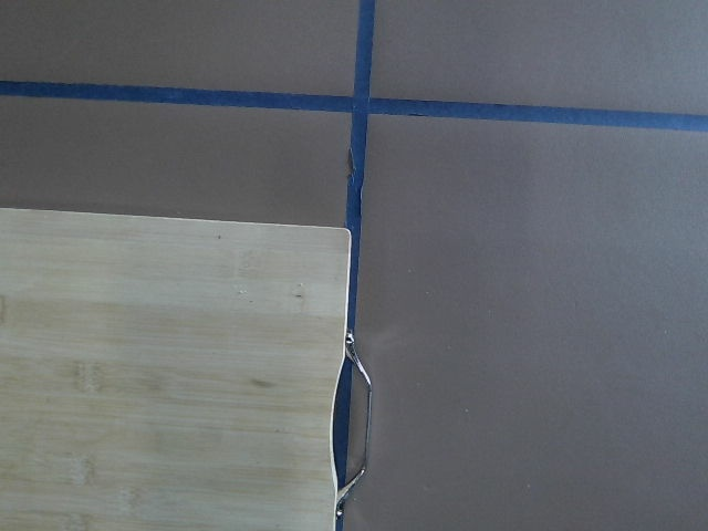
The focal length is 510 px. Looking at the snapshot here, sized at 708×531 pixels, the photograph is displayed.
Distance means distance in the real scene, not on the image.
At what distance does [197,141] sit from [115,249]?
0.286 feet

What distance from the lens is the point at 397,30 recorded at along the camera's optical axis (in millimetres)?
335

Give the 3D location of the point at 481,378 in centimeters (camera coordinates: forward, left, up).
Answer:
(33.3, -8.3, -7.5)

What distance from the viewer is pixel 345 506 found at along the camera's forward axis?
33.2 cm

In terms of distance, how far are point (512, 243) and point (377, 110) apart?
125mm

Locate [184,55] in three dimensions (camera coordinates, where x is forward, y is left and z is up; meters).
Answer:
(0.336, 0.112, 0.137)

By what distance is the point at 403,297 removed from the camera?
33.4 cm

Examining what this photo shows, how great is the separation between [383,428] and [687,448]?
0.199 metres

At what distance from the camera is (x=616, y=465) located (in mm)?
332

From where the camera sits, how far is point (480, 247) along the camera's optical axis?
0.334 metres

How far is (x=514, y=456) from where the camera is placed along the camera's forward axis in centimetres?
33.2

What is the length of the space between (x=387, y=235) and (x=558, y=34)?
17.3 centimetres

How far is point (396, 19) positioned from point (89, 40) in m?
0.204

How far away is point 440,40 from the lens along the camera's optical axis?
1.099ft

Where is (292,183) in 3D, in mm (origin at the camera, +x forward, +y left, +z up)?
(335, 40, 53)

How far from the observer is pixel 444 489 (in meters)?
0.332

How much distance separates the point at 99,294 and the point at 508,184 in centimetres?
27.1

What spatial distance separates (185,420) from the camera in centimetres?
31.8
